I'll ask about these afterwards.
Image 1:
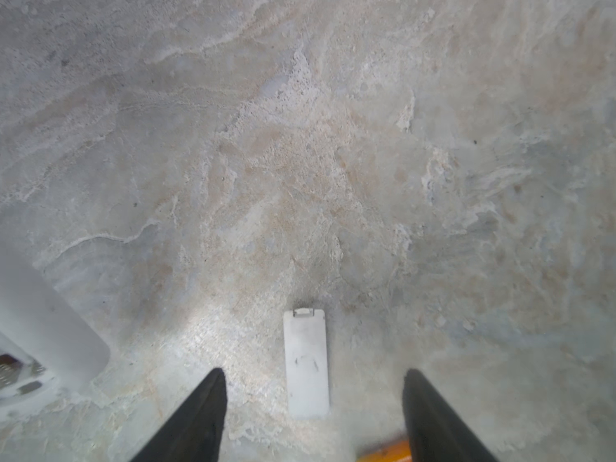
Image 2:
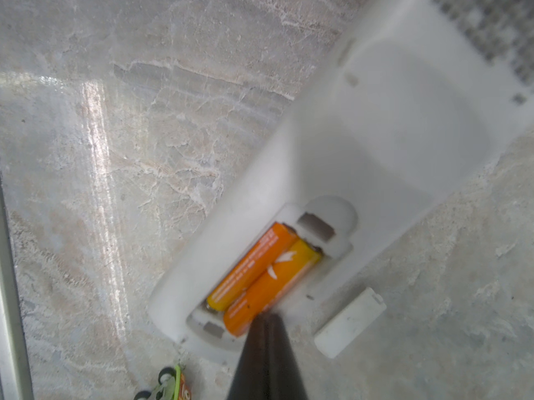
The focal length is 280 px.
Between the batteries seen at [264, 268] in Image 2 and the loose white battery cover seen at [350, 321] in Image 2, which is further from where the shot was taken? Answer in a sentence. Of the loose white battery cover seen at [350, 321] in Image 2 and the batteries seen at [264, 268] in Image 2, the one with the larger depth is the loose white battery cover.
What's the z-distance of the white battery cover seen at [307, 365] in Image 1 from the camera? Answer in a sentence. The distance between the lens and the white battery cover seen at [307, 365] in Image 1 is 0.163 m.
